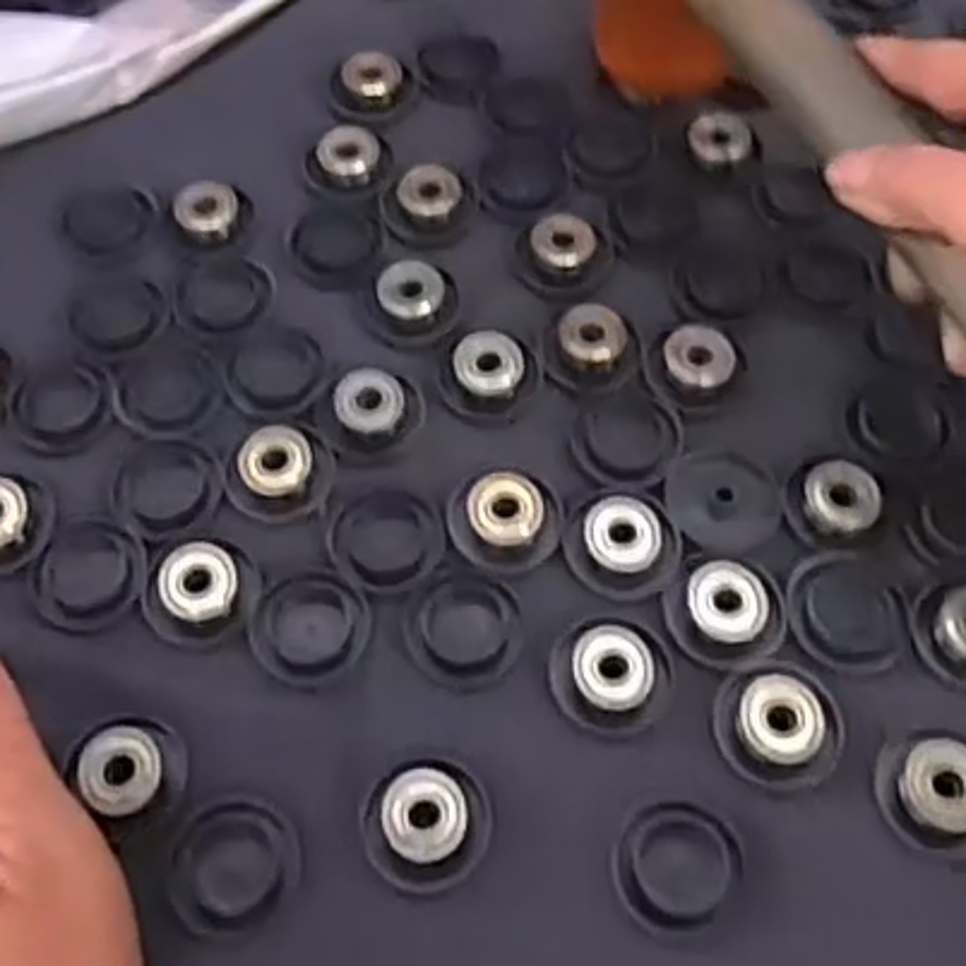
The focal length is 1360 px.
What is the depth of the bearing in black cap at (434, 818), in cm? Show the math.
Edges: (426, 758), (426, 895)
Real span ~ 3.6 cm
Span in pixels = 895 - 758 = 137 px
Depth = focal length * real span / span in pixels = 1360 * 3.6 / 137 = 35.7 cm
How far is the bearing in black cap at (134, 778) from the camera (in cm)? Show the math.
Edges: (69, 770), (186, 770)
Real span ~ 3.1 cm
Span in pixels = 186 - 69 = 117 px
Depth = focal length * real span / span in pixels = 1360 * 3.1 / 117 = 36.0 cm
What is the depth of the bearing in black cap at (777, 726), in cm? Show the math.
Edges: (712, 727), (843, 727)
Real span ~ 3.5 cm
Span in pixels = 843 - 712 = 131 px
Depth = focal length * real span / span in pixels = 1360 * 3.5 / 131 = 36.3 cm
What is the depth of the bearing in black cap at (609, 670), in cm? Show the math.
Edges: (548, 677), (670, 677)
Real span ~ 3.3 cm
Span in pixels = 670 - 548 = 122 px
Depth = focal length * real span / span in pixels = 1360 * 3.3 / 122 = 36.8 cm
